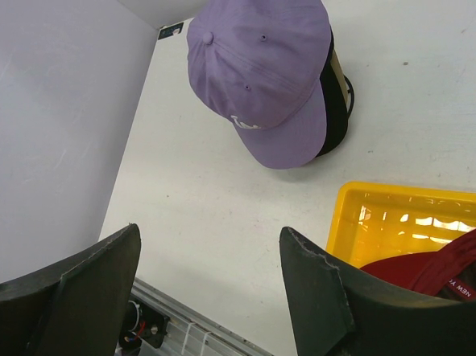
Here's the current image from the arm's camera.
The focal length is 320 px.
Would a gripper nudging the yellow tray at (382, 221) straight to the image's closest side edge push it left or right?
[a] right
[b] left
Answer: [a] right
Cropping away the half of the image without the yellow tray at (382, 221), which half would be kept, left or right?
[a] right
[b] left
Answer: [a] right
